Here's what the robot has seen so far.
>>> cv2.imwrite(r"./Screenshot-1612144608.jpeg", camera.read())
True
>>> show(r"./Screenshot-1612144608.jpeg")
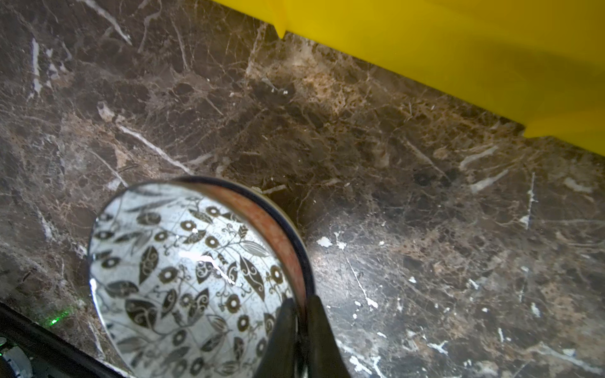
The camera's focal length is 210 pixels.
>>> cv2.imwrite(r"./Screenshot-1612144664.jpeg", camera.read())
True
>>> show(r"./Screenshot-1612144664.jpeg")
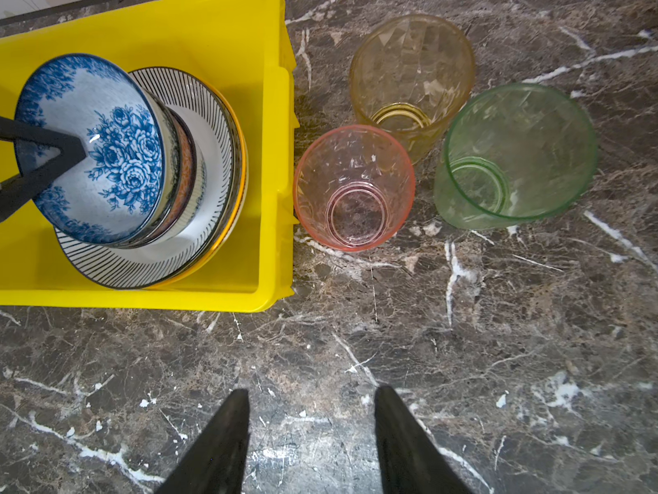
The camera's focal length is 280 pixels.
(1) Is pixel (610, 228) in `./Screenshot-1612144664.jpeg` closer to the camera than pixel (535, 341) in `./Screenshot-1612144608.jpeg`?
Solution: no
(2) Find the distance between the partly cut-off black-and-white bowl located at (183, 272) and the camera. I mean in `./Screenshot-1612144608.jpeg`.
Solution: 14.6 cm
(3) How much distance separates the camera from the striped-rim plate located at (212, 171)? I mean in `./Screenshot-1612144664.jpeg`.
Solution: 26.4 cm
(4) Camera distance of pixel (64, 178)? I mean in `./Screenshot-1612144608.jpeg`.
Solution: 19.0 cm
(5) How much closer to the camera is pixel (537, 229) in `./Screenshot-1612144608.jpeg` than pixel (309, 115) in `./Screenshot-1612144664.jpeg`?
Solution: 16.5 cm
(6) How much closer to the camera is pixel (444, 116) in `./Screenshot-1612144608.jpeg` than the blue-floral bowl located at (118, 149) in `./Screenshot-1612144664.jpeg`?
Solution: 7.9 cm
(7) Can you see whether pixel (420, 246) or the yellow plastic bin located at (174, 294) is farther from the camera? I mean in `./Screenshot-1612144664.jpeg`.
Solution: pixel (420, 246)
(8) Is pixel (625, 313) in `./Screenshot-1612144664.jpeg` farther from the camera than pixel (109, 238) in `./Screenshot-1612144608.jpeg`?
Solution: yes
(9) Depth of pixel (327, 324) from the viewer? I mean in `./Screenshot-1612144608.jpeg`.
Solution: 7.5 cm
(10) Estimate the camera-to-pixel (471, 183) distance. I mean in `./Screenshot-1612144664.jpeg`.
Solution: 26.9 cm
